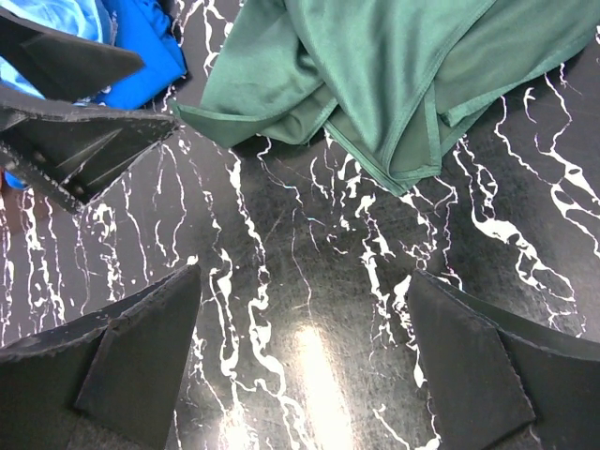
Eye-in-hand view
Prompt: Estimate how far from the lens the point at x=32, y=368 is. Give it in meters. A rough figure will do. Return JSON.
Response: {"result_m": 0.06}

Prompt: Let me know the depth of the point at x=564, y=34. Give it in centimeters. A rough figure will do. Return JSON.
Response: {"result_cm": 25}

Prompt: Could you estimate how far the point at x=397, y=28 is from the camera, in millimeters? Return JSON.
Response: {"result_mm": 293}

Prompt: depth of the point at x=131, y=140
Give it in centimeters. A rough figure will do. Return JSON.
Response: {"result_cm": 23}

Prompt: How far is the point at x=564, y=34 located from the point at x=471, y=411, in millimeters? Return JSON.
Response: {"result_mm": 277}

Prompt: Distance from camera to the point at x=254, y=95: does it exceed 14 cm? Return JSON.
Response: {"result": true}

